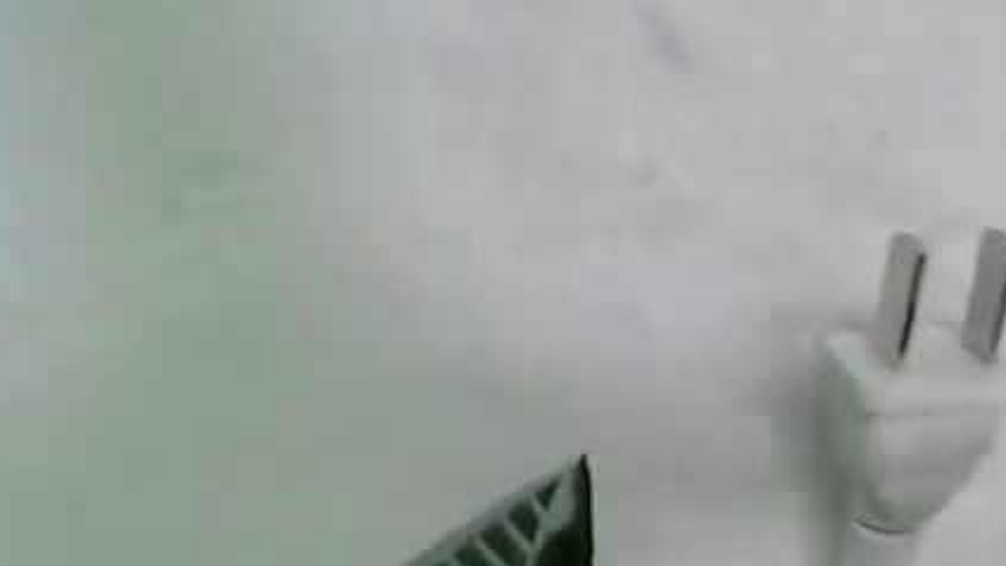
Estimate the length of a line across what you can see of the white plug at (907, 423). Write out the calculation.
Real size ≈ 2.2 cm
Edge pixels: (826, 425), (1000, 421)
Size in pixels = √((1000 - 826)² + (425 - 421)²) = 174 px
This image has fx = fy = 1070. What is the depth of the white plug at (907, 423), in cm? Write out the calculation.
Distance = focal length × real size / size in pixels = 1070 × 2.2 / 174 = 13.5 cm
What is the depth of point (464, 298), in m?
0.16
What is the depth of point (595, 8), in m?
0.14
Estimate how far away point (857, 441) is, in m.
0.14
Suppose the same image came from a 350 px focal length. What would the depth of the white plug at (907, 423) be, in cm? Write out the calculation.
Distance = focal length × real size / size in pixels = 350 × 2.2 / 174 = 4.4 cm
